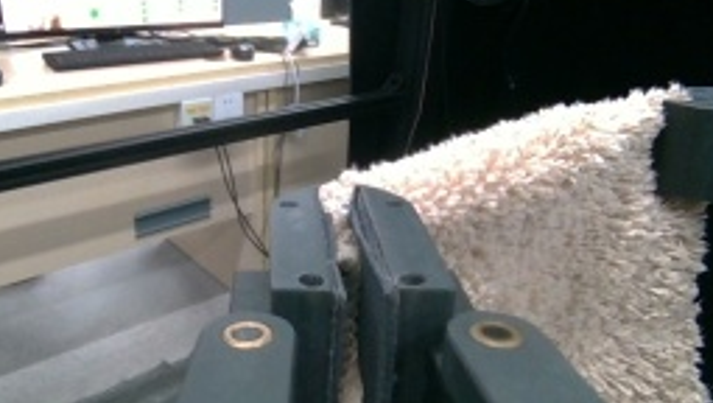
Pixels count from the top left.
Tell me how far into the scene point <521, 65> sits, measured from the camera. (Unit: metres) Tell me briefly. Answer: Its depth is about 1.404m.
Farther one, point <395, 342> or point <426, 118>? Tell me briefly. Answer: Point <426, 118> is the farther one.
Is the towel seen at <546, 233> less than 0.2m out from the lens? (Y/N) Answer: Y
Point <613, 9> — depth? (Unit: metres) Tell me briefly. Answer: The depth is 1.219m.
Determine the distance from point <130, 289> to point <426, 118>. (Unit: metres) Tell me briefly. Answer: Just about 1.049m.
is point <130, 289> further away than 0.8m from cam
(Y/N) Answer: Y
